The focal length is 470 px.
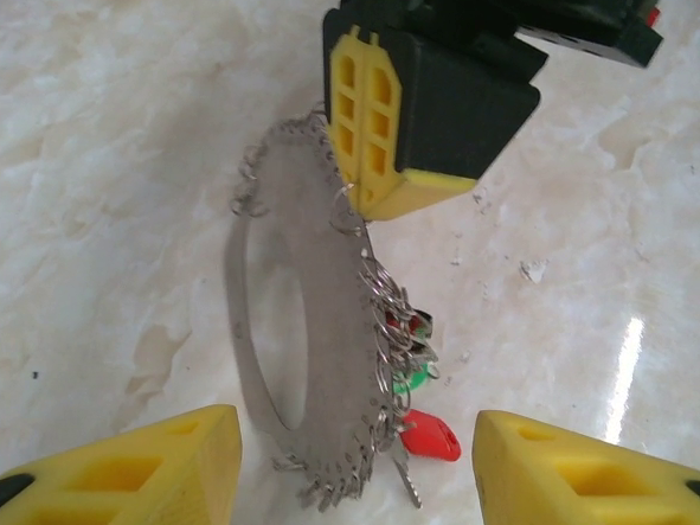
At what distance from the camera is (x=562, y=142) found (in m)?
0.29

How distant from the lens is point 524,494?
6.8 centimetres

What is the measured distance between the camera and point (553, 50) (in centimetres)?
32.7

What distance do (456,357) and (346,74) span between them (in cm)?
15.3

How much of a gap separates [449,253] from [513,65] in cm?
13.5

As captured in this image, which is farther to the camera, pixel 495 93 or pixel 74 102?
pixel 74 102

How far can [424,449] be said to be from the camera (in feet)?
0.70

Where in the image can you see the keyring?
[326, 327]

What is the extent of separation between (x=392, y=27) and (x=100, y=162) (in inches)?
10.56

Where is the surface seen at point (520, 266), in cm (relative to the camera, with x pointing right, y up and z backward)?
(9.6, -0.2, -26.0)

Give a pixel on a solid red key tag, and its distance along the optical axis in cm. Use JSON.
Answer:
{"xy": [429, 436], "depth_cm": 21.3}

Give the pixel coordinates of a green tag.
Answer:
(415, 377)

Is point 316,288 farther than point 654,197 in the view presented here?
No

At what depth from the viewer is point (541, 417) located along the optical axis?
8.89 inches

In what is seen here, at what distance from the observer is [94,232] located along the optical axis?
296 mm

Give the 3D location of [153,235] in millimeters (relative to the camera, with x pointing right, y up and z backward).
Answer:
(-123, 17, -291)

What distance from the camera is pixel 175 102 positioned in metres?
0.34

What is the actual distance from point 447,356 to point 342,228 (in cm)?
10.3

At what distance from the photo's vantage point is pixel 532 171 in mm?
286

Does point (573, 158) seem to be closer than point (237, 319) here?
No
